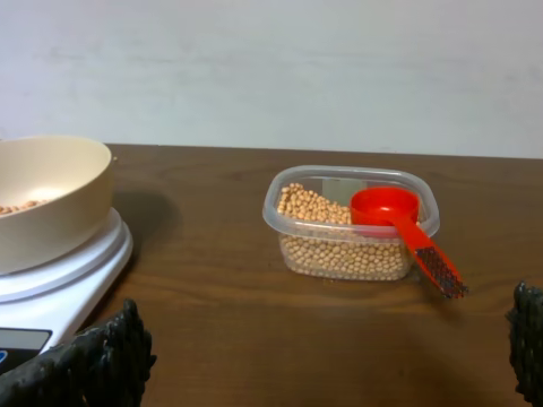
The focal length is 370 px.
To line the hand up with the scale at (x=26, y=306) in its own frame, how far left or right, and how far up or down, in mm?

232 millimeters left and 124 millimeters down

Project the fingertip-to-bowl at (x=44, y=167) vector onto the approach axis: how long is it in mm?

~287 millimeters

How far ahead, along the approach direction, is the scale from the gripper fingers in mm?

~153 millimeters

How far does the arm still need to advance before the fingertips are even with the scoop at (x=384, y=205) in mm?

~257 millimeters

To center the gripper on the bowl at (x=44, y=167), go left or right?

Left

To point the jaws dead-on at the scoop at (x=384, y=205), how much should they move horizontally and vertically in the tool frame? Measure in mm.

62 millimeters right and 83 millimeters down

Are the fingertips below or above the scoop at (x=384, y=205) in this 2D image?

Below

